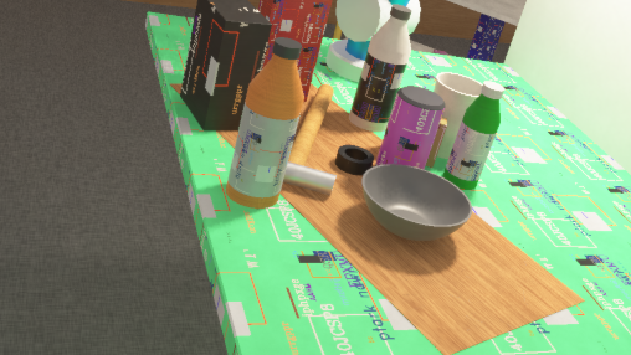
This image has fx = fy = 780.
Which is closer to the camera if you compare the surface at (234, 27) and the surface at (388, 101)? Answer in a sentence. -> That would be the surface at (234, 27).
How far does the camera sit from the surface at (239, 39)? Answer in a sentence. -> It's 1001 millimeters away.
Tell me how far into the scene the box seen at (222, 58) sits, measured from the camera. Answer in a sentence. -> The depth is 1007 millimeters.
Could you estimate how far the bottle seen at (475, 138) is from the camera? Answer in a sentence. -> The bottle seen at (475, 138) sits about 1049 millimeters away.
Let me check the distance from the box seen at (222, 58) to the bottle seen at (475, 138). Tell me briefly. -> 349 millimeters or so.
nearer the camera? the surface at (429, 140) or the surface at (285, 304)
Tell me briefly. -> The surface at (285, 304), I think.
camera to the surface at (239, 260) distance pls
Tell me briefly. -> 830 millimeters from the camera.
Distance from camera to the surface at (380, 171): does it exceed 2000 millimeters? -> no
